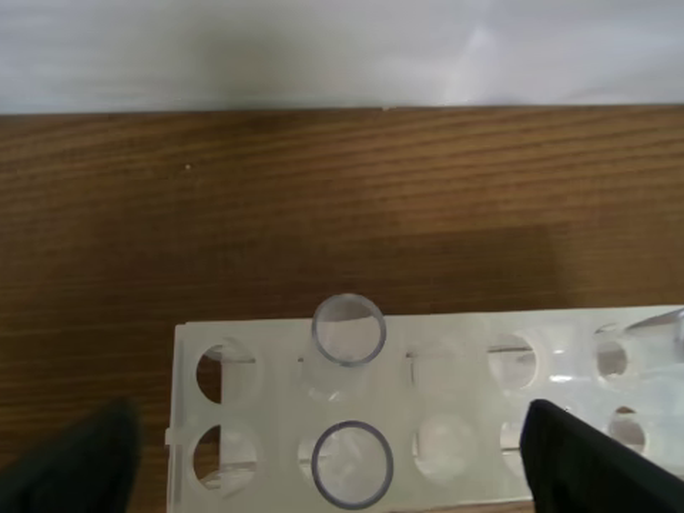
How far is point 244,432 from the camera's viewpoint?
5.17 inches

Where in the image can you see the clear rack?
(466, 374)

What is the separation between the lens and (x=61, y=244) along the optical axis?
23.4cm

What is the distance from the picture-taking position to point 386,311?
0.771 ft

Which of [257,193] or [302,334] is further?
[257,193]

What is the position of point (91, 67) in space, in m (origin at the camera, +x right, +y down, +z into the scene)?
(-0.132, -0.100, 0.239)

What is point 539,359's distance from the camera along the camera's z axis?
143 mm

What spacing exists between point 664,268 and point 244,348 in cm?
23.9

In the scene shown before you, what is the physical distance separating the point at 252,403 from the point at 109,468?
0.166 feet

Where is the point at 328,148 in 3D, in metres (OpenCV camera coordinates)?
(-0.008, -0.061, 0.262)

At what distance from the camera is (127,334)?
0.221 m

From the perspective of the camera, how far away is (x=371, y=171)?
26.0 cm

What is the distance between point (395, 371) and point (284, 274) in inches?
4.40

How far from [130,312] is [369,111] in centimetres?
17.2

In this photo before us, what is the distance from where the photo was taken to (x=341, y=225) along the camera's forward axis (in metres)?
0.248

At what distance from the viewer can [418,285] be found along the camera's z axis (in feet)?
0.789

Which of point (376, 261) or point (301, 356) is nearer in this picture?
point (301, 356)
